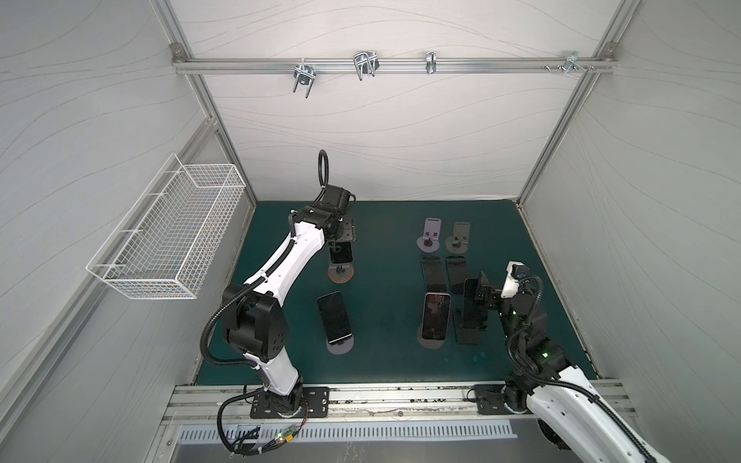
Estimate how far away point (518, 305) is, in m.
0.590
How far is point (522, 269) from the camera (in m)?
0.653
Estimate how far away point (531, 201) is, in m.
1.242
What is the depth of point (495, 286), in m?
0.715
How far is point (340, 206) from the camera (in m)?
0.688
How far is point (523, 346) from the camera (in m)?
0.597
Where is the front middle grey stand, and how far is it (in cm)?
(433, 344), 85.2 cm
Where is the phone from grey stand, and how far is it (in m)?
(454, 264), 1.037 m
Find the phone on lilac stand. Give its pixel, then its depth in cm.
(435, 278), 99.3 cm
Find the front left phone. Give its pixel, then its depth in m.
(337, 326), 0.798 m
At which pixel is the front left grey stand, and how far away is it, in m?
(342, 347), 0.849 m
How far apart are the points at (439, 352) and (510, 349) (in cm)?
28.6
